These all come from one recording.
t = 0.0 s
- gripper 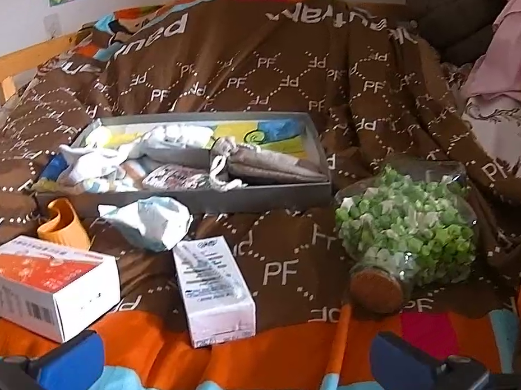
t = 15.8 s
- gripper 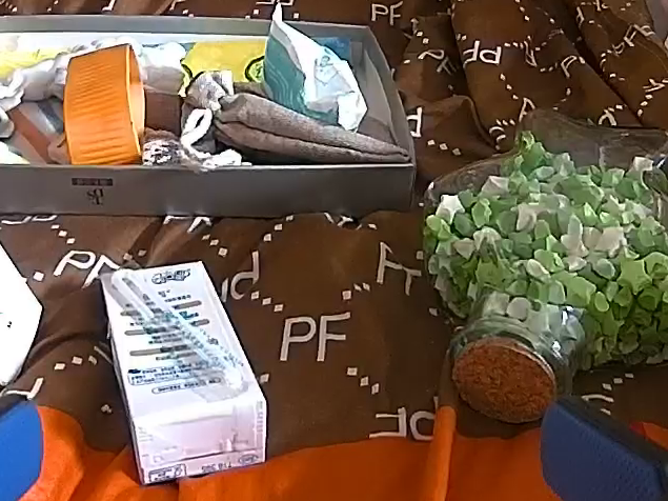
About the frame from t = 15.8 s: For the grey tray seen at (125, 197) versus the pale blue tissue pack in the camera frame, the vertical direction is down.
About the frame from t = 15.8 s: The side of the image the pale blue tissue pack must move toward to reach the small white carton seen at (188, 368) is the left.
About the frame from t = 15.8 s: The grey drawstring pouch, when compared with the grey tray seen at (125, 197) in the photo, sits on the right.
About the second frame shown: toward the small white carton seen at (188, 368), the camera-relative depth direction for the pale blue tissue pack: closer
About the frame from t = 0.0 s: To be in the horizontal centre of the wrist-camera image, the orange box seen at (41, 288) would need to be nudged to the right.
